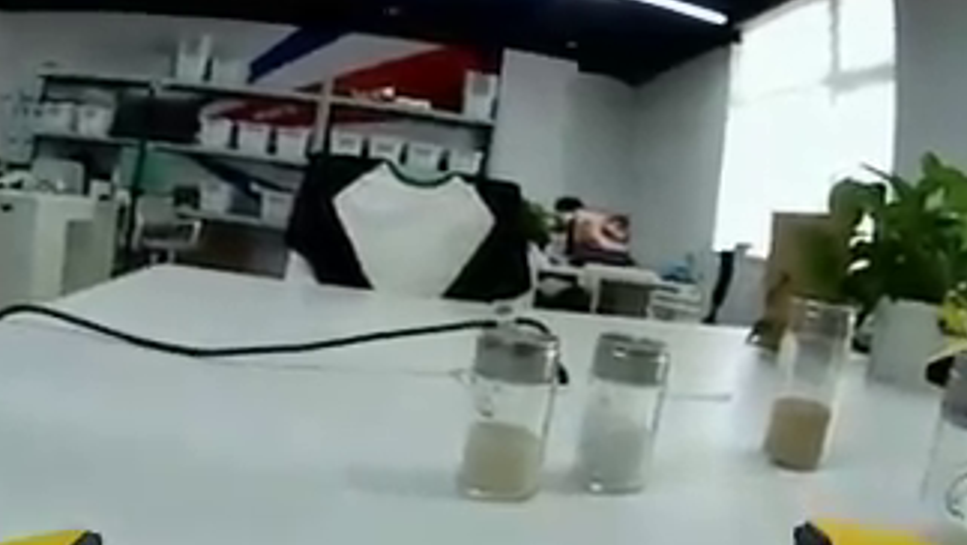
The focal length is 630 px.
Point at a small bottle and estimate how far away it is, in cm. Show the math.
Position in the image: (516, 357)
Edge pixels: (498, 498), (520, 325)
Size in pixels = √((520 - 498)² + (498 - 325)²) = 174 px
Physical size ≈ 9.4 cm
Depth = focal length · physical size / size in pixels = 630 · 9.4 / 174 = 34.0 cm
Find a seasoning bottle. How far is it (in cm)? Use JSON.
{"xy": [815, 348], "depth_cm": 39.3}
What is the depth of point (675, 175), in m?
4.591
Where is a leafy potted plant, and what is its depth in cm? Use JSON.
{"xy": [923, 244], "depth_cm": 76.1}
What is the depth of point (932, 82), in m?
2.201
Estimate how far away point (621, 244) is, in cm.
336.7
